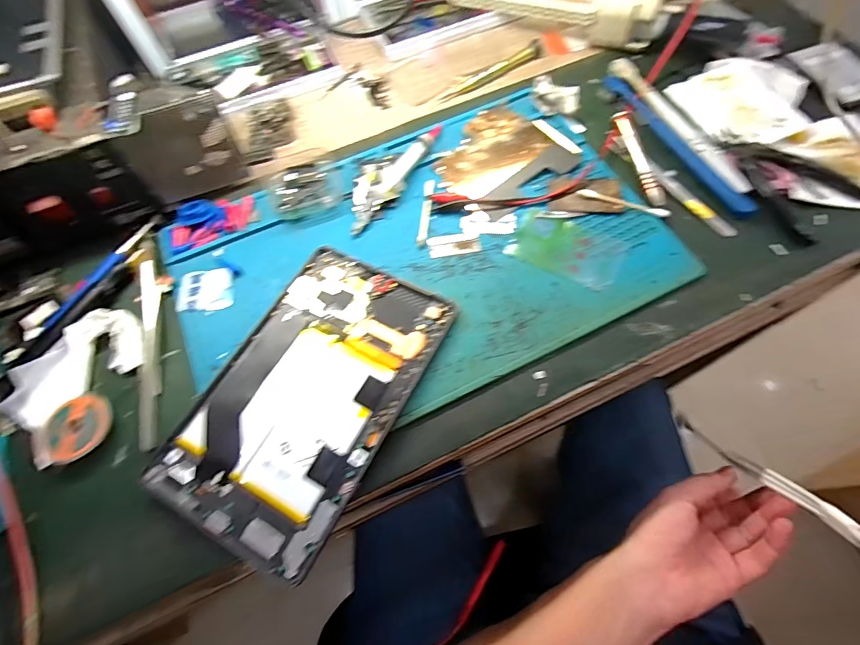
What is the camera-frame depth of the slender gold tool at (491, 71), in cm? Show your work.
Edges: (442, 100), (541, 44)
Actual span across the line of sight ≈ 11.9 cm
Apparent span = √((541 − 442)² + (100 − 44)²) = 114 px
Focal length ≈ 420 px
Depth = focal length × actual span ÷ apparent span = 420 × 11.9 ÷ 114 = 43.8 cm
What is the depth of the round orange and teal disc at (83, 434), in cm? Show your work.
Edges: (46, 444), (112, 411)
Actual span across the line of sight ≈ 5.1 cm
Apparent span = √((112 − 46)² + (444 − 411)²) = 74 px
Depth = focal length × actual span ÷ apparent span = 420 × 5.1 ÷ 74 = 28.9 cm
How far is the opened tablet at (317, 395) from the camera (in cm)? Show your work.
Edges: (379, 269), (219, 544)
Actual span across the line of sight ≈ 22.1 cm
Apparent span = √((379 − 219)² + (544 − 269)²) = 318 px
Depth = focal length × actual span ÷ apparent span = 420 × 22.1 ÷ 318 = 29.2 cm
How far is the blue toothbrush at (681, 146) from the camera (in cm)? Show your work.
Edges: (604, 78), (752, 215)
Actual span across the line of sight ≈ 18.1 cm
Apparent span = √((752 − 604)² + (215 − 78)²) = 202 px
Depth = focal length × actual span ÷ apparent span = 420 × 18.1 ÷ 202 = 37.6 cm
